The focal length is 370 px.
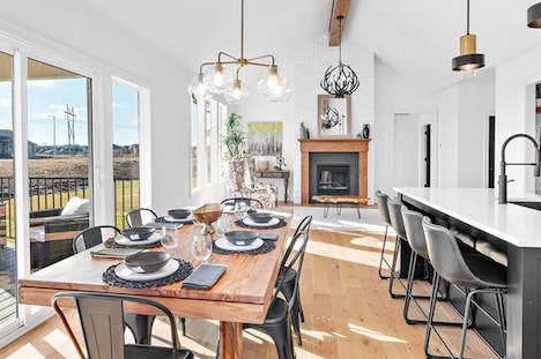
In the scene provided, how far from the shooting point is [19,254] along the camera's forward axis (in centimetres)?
251

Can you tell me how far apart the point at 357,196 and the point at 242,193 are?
2.36 metres

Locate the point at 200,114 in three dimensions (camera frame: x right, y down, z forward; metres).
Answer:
(-1.31, -1.21, 6.81)

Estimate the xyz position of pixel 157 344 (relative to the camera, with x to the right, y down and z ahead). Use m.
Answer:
(-0.74, 1.08, 2.48)

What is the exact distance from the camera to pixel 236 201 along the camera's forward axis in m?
3.38

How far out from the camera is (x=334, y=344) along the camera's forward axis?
2.53 m

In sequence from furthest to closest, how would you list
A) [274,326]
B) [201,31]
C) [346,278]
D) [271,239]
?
1. [201,31]
2. [346,278]
3. [271,239]
4. [274,326]

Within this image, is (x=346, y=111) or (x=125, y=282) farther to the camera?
(x=346, y=111)

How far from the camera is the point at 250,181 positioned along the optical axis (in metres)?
7.22

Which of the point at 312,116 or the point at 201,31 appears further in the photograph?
the point at 312,116

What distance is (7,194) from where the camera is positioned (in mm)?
2435

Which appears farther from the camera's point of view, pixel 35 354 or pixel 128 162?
pixel 128 162

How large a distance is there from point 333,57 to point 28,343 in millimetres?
7082

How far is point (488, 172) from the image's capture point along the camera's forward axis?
6800 mm

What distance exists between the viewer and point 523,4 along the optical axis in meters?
3.58

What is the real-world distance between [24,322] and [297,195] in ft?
19.5

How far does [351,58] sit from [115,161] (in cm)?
573

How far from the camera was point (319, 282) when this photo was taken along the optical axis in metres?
3.67

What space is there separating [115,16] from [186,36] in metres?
1.18

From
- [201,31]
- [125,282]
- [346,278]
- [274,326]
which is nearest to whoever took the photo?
[125,282]

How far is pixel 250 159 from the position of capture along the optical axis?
742cm

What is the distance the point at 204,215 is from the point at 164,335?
101 cm

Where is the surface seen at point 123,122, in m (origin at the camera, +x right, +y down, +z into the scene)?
(-1.58, -0.61, 3.86)
